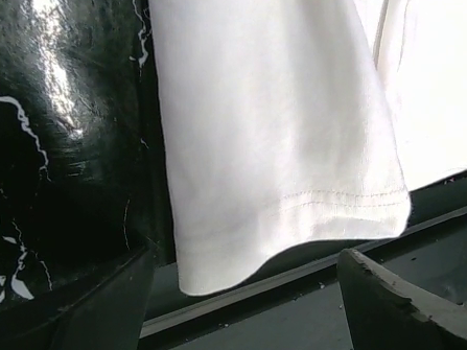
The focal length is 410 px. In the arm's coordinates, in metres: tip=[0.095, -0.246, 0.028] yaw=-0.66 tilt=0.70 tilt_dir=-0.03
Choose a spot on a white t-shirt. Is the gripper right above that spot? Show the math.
White t-shirt: pixel (332, 85)
Where the gripper would land: (227, 249)
Gap right in the picture ≈ 0.044 m
Gap up in the picture ≈ 0.058 m
Picture right, in the arm's axes = (cos(yaw), sin(yaw)) = (cos(-0.66), sin(-0.66)) = (0.790, -0.613)
Picture up, in the arm's axes = (-sin(yaw), cos(yaw)) = (0.613, 0.790)
Move = gap right × picture right + gap up × picture up = 0.044 × (0.790, -0.613) + 0.058 × (0.613, 0.790) = (0.070, 0.019) m
New position = tip + move = (0.095, -0.246) + (0.070, 0.019) = (0.165, -0.227) m
Length of the move = √(0.070² + 0.019²) = 0.073 m
Lined up (within 0.02 m)? 0.073 ≥ 0.02, so no
